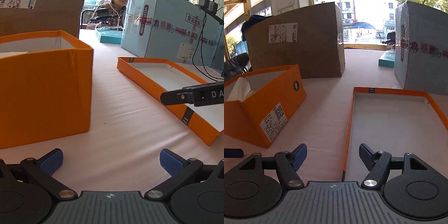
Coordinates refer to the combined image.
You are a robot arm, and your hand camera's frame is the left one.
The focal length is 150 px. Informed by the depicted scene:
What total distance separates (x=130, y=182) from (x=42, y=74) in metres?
0.140

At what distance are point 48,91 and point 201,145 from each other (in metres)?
0.228

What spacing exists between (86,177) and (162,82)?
32.1cm

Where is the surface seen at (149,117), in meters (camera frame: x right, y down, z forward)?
(0.062, 0.009, 0.246)

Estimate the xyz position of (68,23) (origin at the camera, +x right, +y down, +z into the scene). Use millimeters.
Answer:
(-134, -271, 391)

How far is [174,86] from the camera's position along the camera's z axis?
14.81 inches

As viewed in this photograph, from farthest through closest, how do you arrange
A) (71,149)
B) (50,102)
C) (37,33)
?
(37,33), (71,149), (50,102)

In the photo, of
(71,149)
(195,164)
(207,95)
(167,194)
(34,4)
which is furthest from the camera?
(34,4)

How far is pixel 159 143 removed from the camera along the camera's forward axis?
19.9cm

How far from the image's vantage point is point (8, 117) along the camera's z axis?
134 mm

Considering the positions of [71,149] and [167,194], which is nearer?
[167,194]

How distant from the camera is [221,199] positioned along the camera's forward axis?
4.3 cm

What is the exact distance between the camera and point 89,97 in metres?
0.174

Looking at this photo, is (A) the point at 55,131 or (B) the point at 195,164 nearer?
(B) the point at 195,164

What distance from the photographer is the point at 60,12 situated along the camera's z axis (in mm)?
357

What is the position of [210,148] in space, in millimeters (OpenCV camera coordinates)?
(161, 58, 203)

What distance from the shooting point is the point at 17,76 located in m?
0.119

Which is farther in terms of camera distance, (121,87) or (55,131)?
(121,87)

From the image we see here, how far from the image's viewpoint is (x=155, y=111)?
0.857 feet

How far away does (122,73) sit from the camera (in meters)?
0.381

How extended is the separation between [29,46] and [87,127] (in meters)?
0.221

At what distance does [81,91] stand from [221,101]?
0.474 ft

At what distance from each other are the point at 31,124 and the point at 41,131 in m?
0.016
